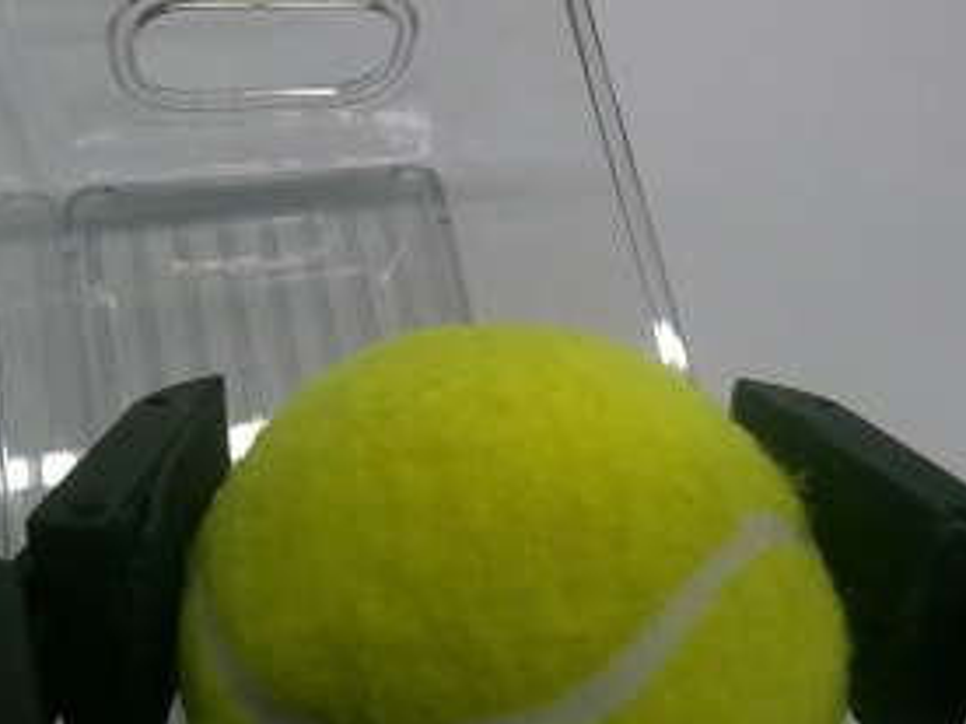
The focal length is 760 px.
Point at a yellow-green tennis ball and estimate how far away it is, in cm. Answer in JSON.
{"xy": [516, 645], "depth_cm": 6.1}
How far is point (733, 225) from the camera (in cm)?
21.7
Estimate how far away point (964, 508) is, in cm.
7.4
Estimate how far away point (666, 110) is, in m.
0.222
